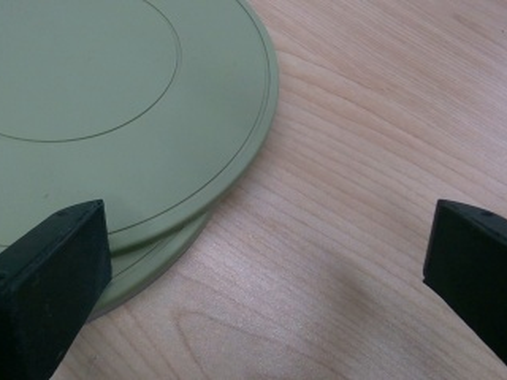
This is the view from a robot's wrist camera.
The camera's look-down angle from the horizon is 61 deg.
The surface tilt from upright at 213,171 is 86 deg.
